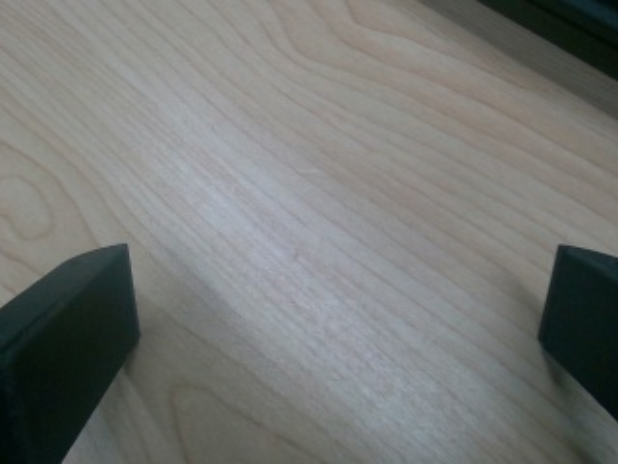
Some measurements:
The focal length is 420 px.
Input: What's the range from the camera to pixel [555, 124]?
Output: About 13.4 cm.
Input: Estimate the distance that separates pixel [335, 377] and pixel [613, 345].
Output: About 5.5 cm.
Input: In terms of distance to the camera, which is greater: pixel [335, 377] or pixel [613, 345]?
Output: Pixel [335, 377].
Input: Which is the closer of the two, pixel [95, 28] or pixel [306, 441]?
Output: Pixel [306, 441].
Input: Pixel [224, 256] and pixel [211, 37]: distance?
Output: About 8.6 cm.
